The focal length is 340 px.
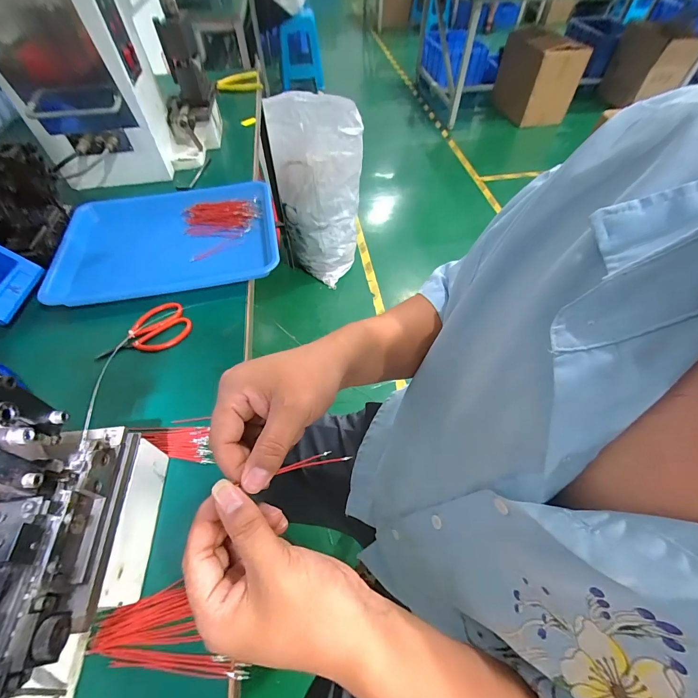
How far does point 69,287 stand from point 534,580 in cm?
61.6

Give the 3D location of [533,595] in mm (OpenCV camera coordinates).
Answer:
(123, 164, 227)

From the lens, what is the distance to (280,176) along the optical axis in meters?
1.229

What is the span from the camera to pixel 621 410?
0.167m

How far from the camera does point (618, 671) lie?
0.181 meters

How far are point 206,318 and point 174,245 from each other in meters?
0.192

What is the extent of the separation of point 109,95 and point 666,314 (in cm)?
58.9

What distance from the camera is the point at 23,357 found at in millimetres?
456

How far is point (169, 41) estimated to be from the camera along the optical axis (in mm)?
642

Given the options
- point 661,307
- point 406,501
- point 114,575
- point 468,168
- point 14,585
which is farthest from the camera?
point 468,168

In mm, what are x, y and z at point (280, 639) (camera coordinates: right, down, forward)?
(-37, 157, 185)

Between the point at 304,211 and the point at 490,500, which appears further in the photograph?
the point at 304,211

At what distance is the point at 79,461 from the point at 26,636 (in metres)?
0.099

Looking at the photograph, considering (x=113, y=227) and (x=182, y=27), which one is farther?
(x=182, y=27)

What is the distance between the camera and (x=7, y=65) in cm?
38.2

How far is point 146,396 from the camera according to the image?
0.402 metres

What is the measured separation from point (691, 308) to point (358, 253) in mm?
1521

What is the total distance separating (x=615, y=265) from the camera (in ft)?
0.607

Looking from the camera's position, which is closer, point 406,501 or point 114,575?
point 114,575

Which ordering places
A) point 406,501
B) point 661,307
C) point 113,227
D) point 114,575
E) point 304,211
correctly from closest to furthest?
point 661,307, point 114,575, point 406,501, point 113,227, point 304,211

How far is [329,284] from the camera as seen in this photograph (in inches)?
60.68

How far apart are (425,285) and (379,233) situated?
1.619 metres

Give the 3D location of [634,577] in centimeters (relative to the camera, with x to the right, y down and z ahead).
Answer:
(12.7, 10.1, 15.1)
